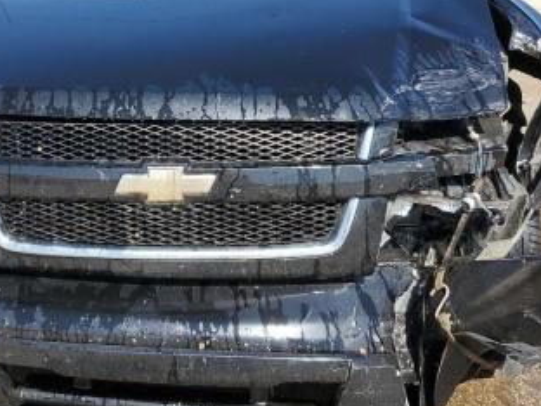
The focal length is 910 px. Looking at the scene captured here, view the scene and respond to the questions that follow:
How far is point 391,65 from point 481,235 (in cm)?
46

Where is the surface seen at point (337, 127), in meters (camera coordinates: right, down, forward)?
(0.15, -0.17, 2.11)

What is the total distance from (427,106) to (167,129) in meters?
0.61

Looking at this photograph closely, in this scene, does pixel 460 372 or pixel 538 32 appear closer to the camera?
pixel 460 372

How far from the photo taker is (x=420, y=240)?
88.4 inches

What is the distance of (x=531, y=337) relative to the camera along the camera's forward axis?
6.90 feet

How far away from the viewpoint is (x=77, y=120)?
208 centimetres

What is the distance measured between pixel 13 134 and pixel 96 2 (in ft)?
2.10

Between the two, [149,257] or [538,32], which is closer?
[149,257]

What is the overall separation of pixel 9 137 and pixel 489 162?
1166 millimetres

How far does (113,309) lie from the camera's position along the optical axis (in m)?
2.10

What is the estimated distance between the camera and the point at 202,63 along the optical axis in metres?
2.15

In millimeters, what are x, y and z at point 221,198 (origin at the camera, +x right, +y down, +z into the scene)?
(-115, -10, 2085)

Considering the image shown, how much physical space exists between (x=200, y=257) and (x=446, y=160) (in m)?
0.62

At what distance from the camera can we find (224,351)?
6.74ft

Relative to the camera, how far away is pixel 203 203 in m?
2.11

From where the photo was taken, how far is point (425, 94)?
7.11ft

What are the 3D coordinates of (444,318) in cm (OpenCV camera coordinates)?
(39, 26, 210)

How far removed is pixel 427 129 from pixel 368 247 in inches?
13.4

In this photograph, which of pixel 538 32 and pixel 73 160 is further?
pixel 538 32

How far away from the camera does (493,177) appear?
2397 millimetres
